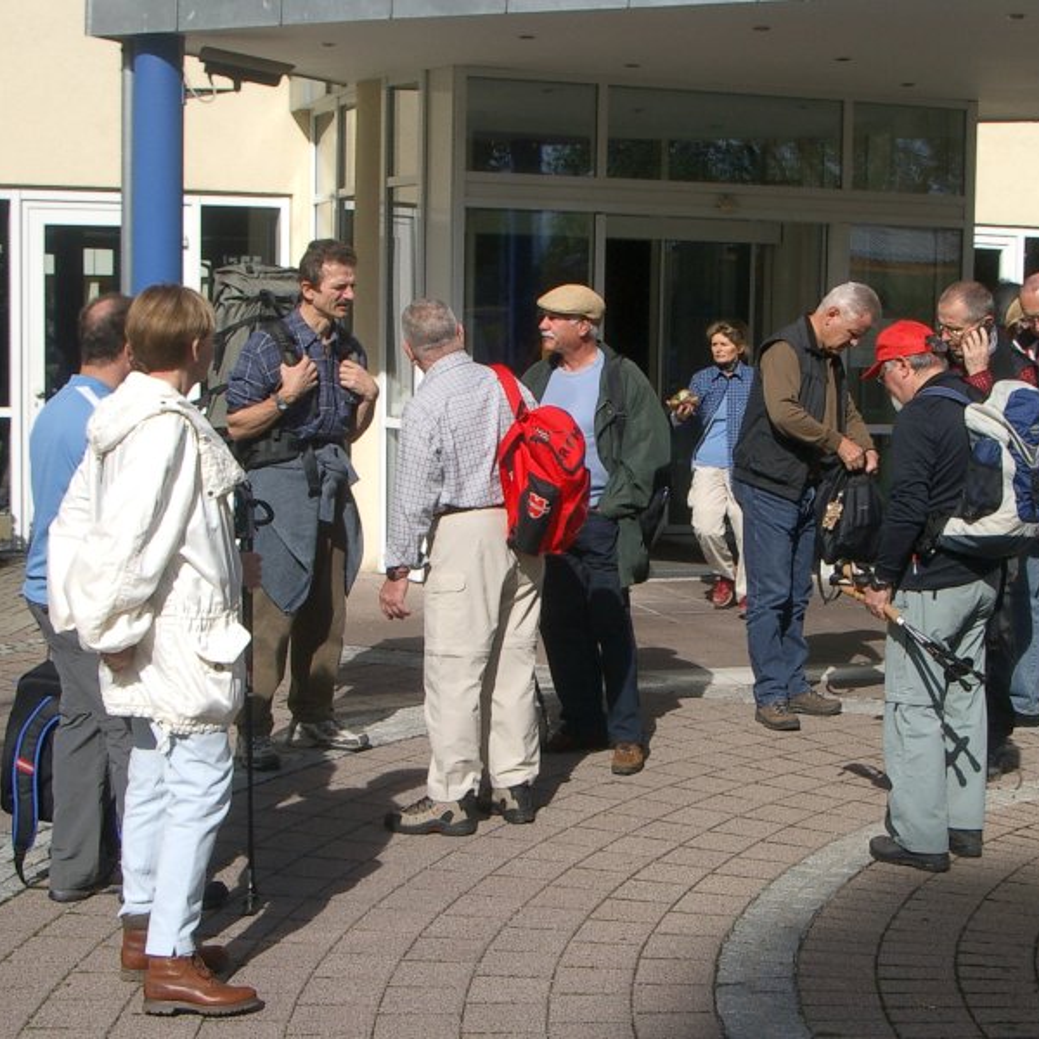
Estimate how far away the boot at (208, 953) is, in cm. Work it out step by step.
Edges: (120, 959), (230, 959)
Physical span ≈ 26.7 cm
Apparent span = 230 - 120 = 110 px
Focal length ≈ 1960 px
Distance = focal length × physical span / apparent span = 1960 × 26.7 / 110 = 475.7 cm
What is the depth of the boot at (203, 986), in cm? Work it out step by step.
Edges: (142, 1004), (263, 1004)
Physical span ≈ 27.8 cm
Apparent span = 263 - 142 = 121 px
Distance = focal length × physical span / apparent span = 1960 × 27.8 / 121 = 450.3 cm
